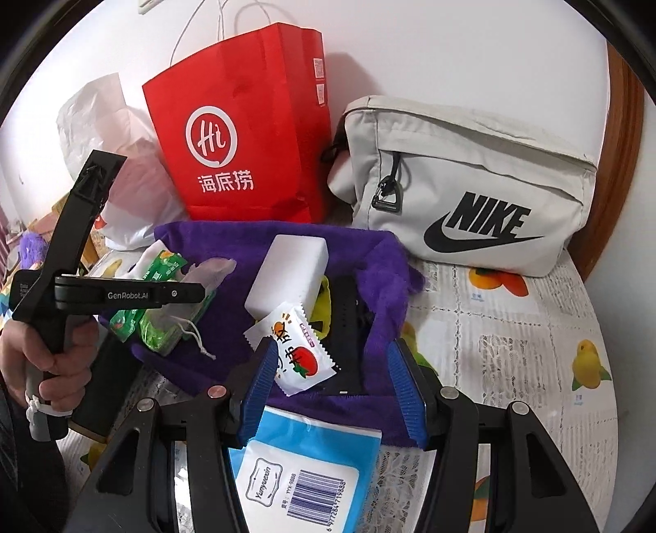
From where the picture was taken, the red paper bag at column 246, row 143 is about 25cm away.
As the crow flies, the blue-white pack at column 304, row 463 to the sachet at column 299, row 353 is 8cm.
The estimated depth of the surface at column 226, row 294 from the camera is 27cm.
